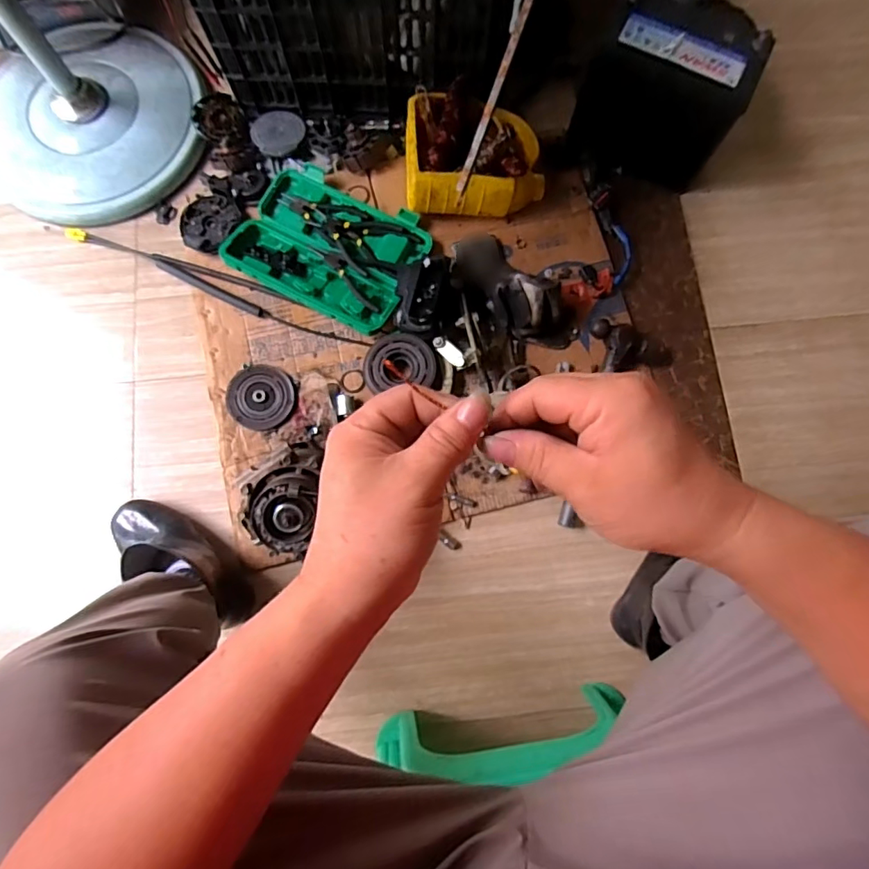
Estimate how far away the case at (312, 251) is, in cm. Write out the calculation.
Edges: (232, 232), (397, 309)
Physical size ≈ 30.4 cm
Size in the image = √((397 - 232)² + (309 - 232)²) = 182 px
Focal length ≈ 520 px
Depth = focal length × physical size / size in the image = 520 × 30.4 / 182 = 86.9 cm
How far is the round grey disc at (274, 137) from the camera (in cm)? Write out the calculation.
Edges: (250, 134), (306, 134)
Physical size ≈ 9.9 cm
Size in the image = 306 - 250 = 56 px
Depth = focal length × physical size / size in the image = 520 × 9.9 / 56 = 91.9 cm
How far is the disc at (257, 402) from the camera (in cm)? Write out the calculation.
Edges: (225, 398), (298, 398)
Physical size ≈ 11.7 cm
Size in the image = 298 - 225 = 73 px
Depth = focal length × physical size / size in the image = 520 × 11.7 / 73 = 83.3 cm
